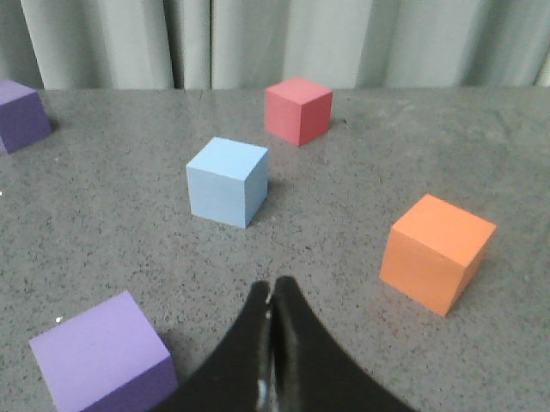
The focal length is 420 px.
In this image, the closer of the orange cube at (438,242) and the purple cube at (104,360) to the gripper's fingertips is the purple cube.
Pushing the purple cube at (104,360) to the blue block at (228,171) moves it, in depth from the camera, farther
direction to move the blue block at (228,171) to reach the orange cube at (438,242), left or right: right
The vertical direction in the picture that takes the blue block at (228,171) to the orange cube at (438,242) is down.
